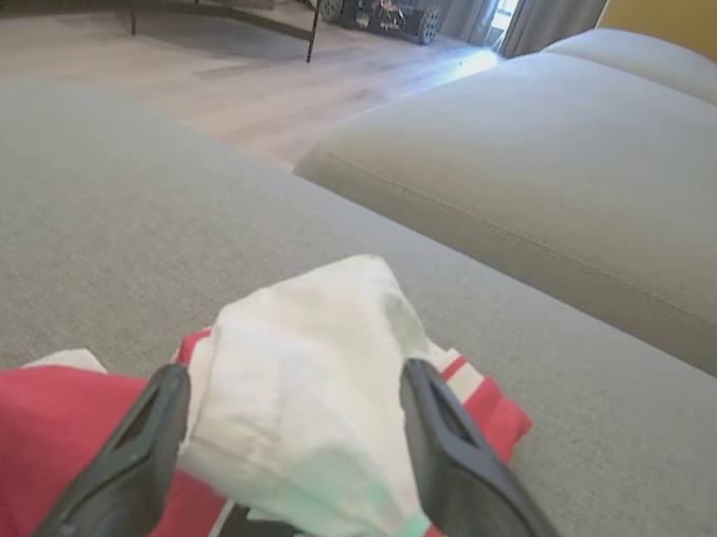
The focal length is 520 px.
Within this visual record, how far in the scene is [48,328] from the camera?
20.8cm

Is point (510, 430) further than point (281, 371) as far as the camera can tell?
Yes

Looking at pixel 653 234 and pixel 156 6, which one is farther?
pixel 156 6

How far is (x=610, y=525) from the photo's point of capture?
0.644ft

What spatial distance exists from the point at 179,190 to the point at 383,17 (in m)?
3.123

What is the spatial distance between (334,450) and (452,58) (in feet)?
10.296

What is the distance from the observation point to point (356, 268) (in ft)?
0.645

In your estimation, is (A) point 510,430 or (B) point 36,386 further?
(A) point 510,430

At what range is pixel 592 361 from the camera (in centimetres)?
29.5

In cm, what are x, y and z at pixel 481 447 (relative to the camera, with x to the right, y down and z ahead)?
(1.9, 2.8, 8.2)

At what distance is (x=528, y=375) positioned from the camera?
26.5cm

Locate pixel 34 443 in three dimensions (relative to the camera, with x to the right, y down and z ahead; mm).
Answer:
(-77, 41, 112)

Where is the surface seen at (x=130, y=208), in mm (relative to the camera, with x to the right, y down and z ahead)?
(-136, -37, 305)

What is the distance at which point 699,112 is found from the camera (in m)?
1.158

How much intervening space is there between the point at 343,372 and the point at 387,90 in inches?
86.56

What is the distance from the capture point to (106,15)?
87.63 inches

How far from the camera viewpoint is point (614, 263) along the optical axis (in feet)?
1.678

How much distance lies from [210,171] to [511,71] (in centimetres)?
83.0

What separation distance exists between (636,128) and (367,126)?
1.560 ft

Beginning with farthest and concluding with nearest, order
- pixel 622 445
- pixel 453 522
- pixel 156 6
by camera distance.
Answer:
pixel 156 6 → pixel 622 445 → pixel 453 522

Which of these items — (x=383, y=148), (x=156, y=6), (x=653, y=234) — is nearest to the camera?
(x=653, y=234)

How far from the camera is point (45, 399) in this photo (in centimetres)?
11.8

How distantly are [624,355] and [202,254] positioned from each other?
9.63 inches
